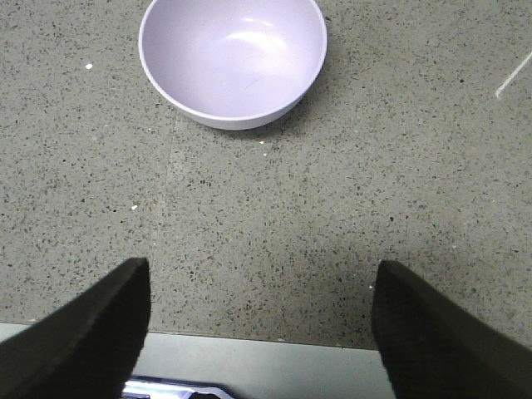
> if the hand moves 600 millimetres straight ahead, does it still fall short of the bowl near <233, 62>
No
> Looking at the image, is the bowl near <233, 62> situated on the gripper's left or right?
Left, no doubt.
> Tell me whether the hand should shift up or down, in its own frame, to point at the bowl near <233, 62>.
It's up in the gripper's frame.
